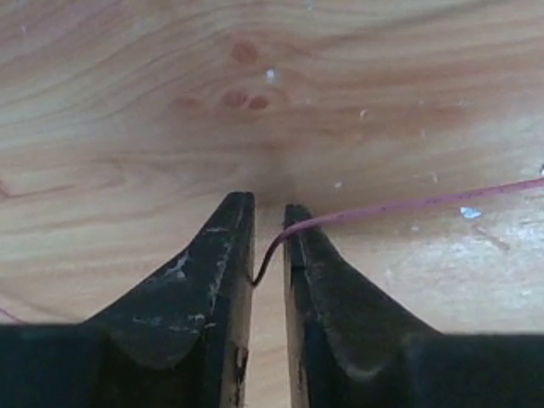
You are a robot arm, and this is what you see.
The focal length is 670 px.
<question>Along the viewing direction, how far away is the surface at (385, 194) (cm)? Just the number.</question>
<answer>14.6</answer>
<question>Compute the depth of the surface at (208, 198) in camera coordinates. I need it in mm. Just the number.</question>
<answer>157</answer>
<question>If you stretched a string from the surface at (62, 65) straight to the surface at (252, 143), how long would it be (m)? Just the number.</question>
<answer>0.047</answer>
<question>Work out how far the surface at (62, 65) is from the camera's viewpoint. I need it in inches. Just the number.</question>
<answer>5.9</answer>
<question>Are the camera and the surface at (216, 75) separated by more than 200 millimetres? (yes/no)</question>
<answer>no</answer>
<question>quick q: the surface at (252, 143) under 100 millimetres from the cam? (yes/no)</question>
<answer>no</answer>
